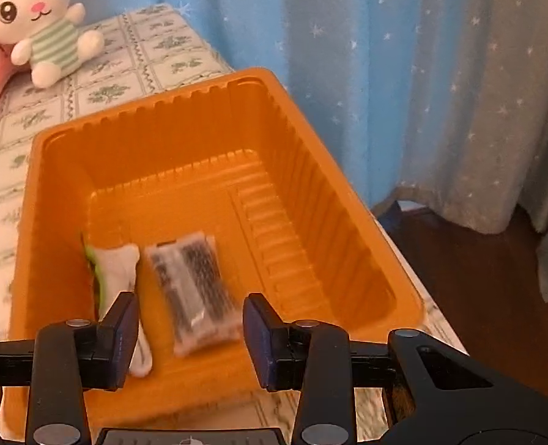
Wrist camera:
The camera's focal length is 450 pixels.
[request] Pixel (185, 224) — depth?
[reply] roughly 36.2 cm
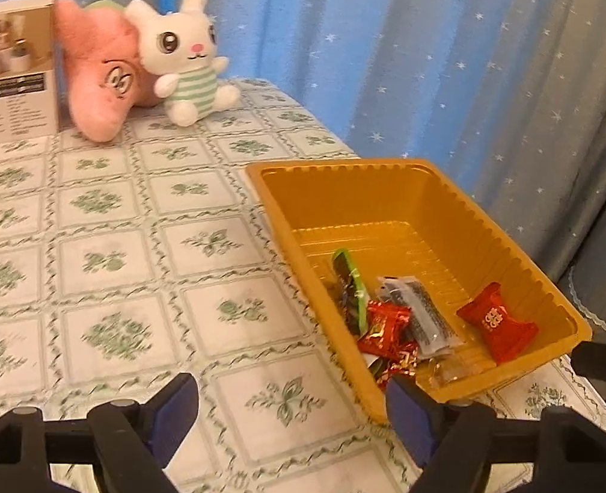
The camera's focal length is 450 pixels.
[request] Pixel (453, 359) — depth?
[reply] roughly 34.8 cm
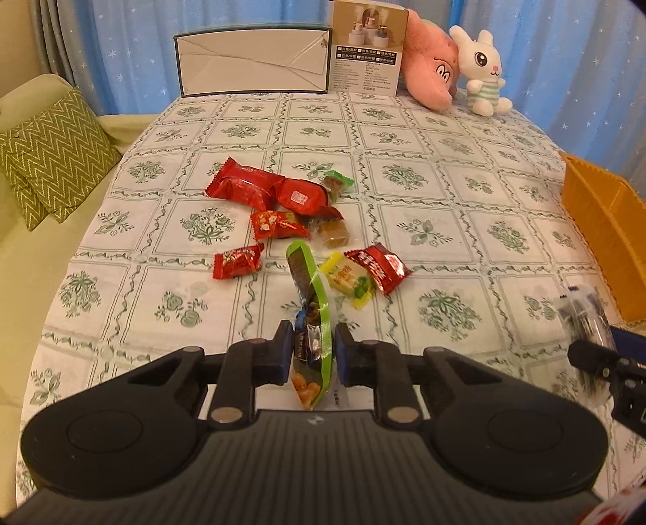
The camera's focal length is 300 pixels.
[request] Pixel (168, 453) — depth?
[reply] roughly 4.4 cm
